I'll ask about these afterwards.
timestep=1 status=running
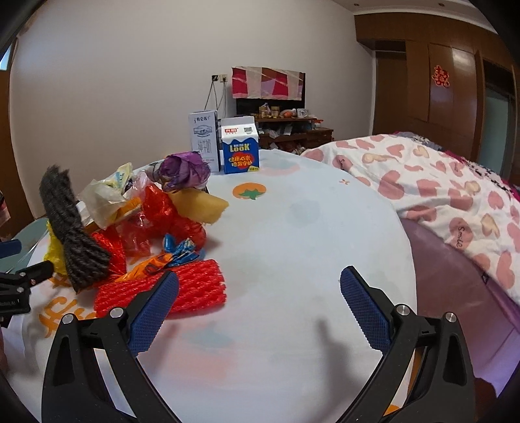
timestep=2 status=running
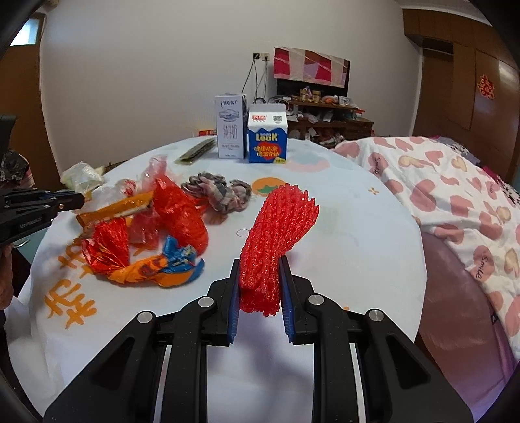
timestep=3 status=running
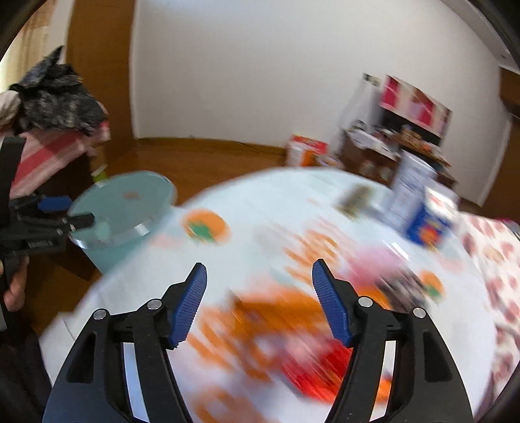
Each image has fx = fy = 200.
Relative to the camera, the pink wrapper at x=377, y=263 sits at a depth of 24.1 centimeters.
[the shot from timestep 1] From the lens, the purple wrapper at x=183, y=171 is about 17.2 centimeters away.
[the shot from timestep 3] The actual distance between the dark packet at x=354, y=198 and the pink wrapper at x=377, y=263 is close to 14.2 centimeters.
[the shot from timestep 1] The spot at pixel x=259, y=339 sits 11.9 centimeters from the camera.
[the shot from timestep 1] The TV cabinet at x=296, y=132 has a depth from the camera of 217.3 centimeters.
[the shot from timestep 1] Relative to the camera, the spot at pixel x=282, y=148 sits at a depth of 213.0 centimeters.
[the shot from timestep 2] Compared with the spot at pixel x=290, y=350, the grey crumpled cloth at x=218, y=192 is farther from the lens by 10.2 centimeters.
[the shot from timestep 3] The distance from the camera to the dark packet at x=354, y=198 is 34.2 centimeters.
